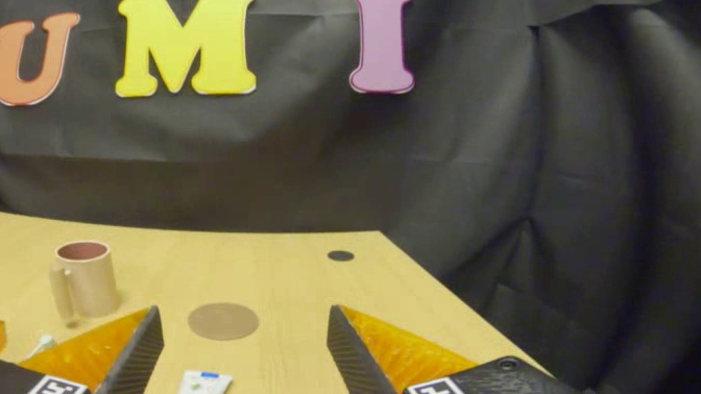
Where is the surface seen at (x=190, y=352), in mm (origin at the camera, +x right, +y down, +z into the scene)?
(-161, 205, 309)

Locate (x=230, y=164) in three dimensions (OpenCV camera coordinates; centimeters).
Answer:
(-26.6, -8.2, 71.2)

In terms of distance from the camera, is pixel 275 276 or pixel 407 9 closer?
pixel 275 276

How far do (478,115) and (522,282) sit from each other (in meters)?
0.515

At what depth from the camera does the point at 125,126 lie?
2.105 ft

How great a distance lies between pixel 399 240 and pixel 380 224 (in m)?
0.063

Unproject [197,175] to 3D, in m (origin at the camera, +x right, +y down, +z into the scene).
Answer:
(-0.343, -0.052, 0.705)

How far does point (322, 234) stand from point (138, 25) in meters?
0.739

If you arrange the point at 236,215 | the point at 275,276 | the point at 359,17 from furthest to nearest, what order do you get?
the point at 236,215, the point at 359,17, the point at 275,276

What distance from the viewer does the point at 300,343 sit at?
366 millimetres

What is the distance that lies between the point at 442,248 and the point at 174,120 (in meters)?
0.730

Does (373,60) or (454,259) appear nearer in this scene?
(373,60)

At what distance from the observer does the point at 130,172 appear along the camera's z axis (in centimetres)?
66.5

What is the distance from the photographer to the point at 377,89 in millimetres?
695

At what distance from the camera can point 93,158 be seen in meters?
0.633

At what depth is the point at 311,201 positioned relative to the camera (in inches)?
30.63

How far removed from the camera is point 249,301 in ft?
1.468

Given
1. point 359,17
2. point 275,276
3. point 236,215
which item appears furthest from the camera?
point 236,215

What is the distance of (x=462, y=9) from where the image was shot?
27.21 inches

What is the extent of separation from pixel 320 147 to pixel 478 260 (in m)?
0.531

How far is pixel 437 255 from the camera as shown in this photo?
32.32 inches

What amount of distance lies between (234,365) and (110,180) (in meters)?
0.627

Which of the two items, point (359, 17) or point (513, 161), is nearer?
point (359, 17)
